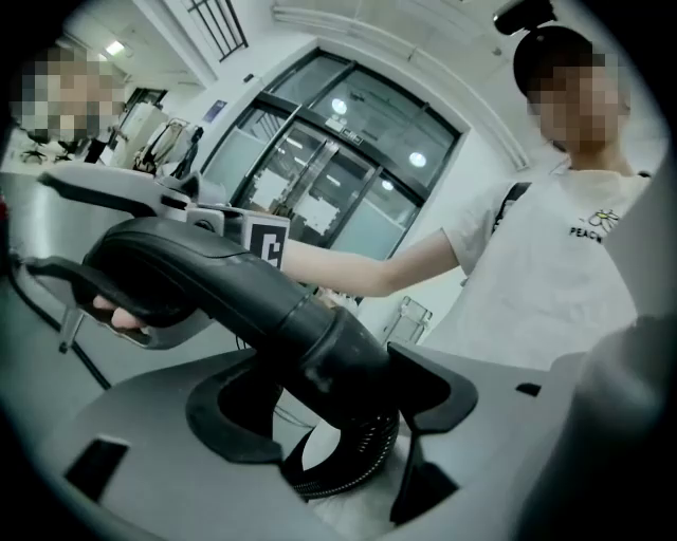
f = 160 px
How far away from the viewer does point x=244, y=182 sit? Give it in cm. Somewhere near 222.4 cm.
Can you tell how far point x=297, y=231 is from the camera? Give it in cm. Maybe 248.0 cm.
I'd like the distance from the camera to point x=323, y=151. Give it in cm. Roughly 226.1 cm.
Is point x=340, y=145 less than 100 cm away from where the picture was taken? no
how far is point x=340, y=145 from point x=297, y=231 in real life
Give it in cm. ~160.7 cm
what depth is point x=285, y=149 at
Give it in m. I'd say 2.226 m.
